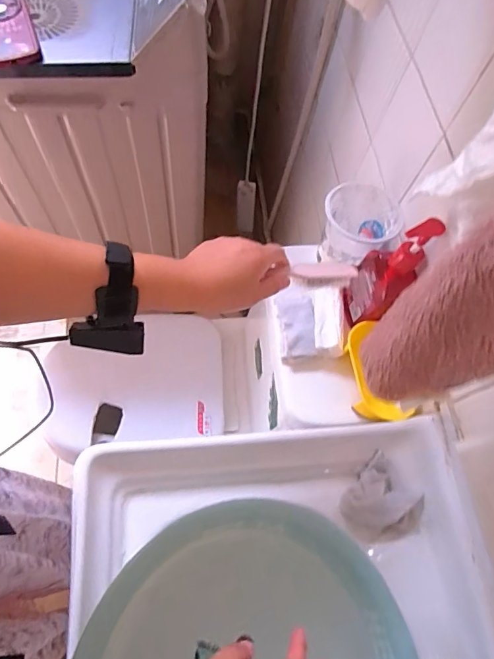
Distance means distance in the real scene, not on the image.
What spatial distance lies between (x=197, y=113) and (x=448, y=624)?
2.751 feet

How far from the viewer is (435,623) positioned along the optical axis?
21.20 inches

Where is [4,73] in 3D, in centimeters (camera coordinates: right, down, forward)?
(-37.9, -40.2, 65.1)

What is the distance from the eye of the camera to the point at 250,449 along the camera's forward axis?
593mm

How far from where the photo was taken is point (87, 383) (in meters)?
0.922

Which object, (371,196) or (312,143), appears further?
(312,143)

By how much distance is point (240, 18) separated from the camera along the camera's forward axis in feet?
4.726

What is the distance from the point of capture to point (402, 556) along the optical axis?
581 mm

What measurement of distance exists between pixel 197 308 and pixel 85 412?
613 mm

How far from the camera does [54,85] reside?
0.677 metres

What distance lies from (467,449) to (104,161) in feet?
2.616

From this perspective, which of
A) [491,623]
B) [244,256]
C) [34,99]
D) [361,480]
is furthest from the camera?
[34,99]

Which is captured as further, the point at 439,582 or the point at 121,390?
the point at 121,390

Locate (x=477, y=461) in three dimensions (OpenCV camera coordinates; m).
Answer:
(0.165, 0.094, 0.322)

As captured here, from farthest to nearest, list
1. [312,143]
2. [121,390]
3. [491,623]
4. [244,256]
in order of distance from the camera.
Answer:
1. [312,143]
2. [121,390]
3. [491,623]
4. [244,256]

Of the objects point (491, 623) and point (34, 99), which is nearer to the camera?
point (491, 623)

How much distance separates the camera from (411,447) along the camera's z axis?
61.3 cm

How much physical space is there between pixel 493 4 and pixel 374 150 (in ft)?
0.829

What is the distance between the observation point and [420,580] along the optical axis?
0.562 m

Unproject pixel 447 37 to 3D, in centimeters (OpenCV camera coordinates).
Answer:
(27.4, -40.2, 59.2)

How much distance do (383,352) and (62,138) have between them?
2.475ft

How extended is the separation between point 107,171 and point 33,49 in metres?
0.251

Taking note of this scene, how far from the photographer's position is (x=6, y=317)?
1.122 feet
